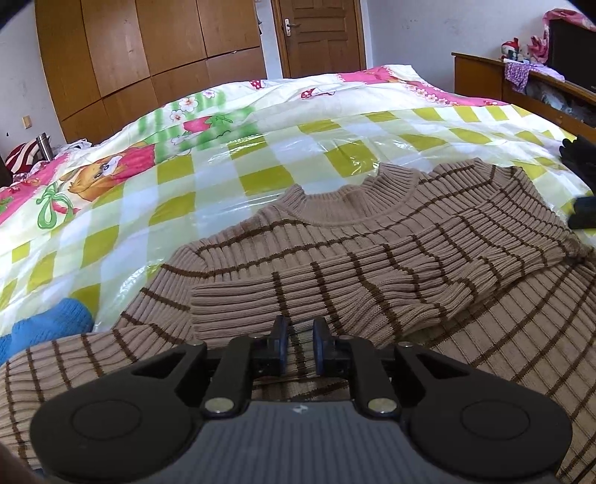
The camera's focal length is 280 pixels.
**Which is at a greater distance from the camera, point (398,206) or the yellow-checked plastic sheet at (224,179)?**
the yellow-checked plastic sheet at (224,179)

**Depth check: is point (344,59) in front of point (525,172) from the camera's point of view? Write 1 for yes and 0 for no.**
0

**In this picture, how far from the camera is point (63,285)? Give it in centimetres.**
roughly 22.9 centimeters

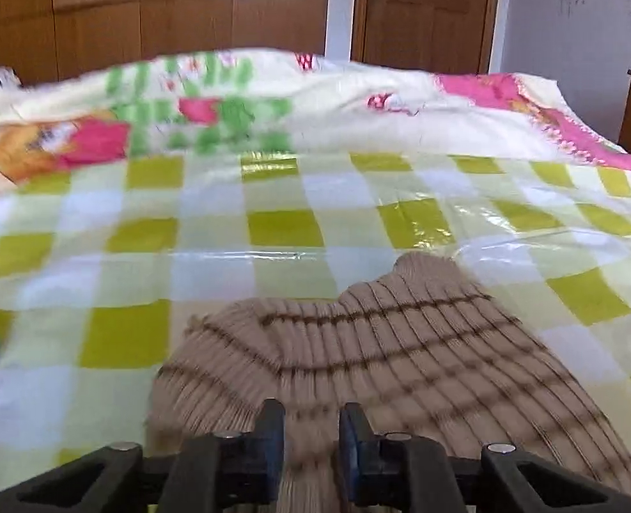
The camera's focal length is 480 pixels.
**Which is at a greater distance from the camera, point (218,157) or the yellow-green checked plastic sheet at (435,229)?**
point (218,157)

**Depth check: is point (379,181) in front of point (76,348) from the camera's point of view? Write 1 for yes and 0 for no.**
0

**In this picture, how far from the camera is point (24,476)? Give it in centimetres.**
roughly 17.4 centimeters

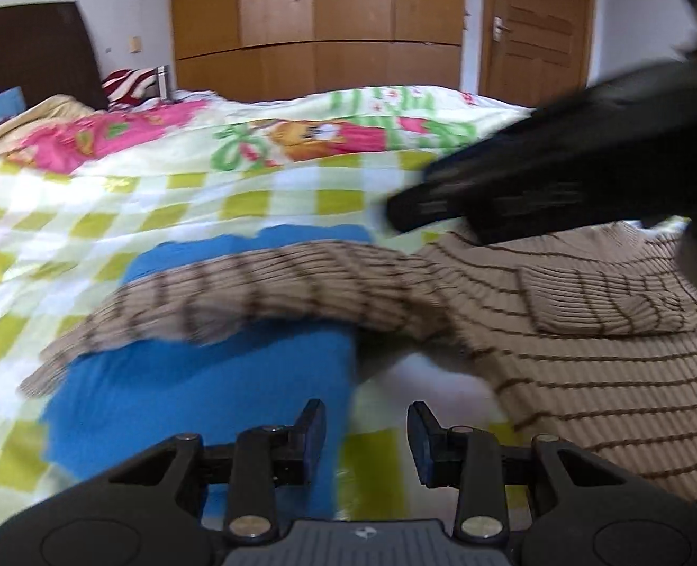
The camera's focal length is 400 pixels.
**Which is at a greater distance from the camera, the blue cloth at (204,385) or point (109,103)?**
point (109,103)

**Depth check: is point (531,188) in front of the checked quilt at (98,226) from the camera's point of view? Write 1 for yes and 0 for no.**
1

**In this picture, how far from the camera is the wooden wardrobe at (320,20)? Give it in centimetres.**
roughly 182.8 centimeters

